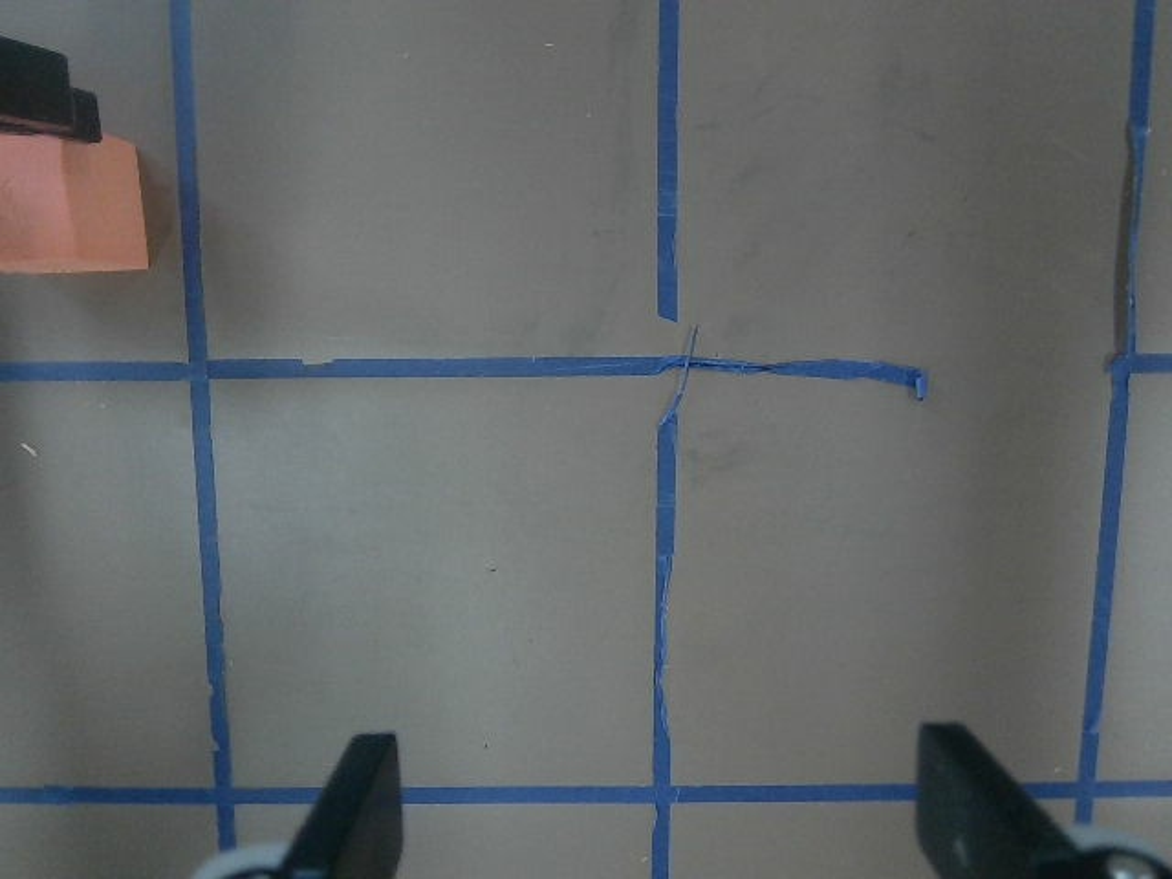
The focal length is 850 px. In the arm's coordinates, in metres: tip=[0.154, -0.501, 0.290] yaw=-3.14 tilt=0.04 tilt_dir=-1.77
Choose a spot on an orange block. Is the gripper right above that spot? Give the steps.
Orange block: pixel (70, 196)
Going straight down, the gripper lands at: (613, 515)
Gap right in the image: about -0.239 m
Gap up in the image: about 0.158 m
Image right, in the arm's axes = (cos(yaw), sin(yaw)) = (cos(-3.14), sin(-3.14)) = (-1.000, -0.002)
Image up, in the arm's axes = (-sin(yaw), cos(yaw)) = (0.002, -1.000)
Move = gap right * image right + gap up * image up = -0.239 * (-1.000, -0.002) + 0.158 * (0.002, -1.000) = (0.239, -0.158) m
Goal = tip + move = (0.154, -0.501) + (0.239, -0.158) = (0.393, -0.659) m
Length of the move = sqrt(0.239^2 + (-0.158)^2) = 0.287 m
Lined up (within 0.02 m)? 0.287 >= 0.02, so no
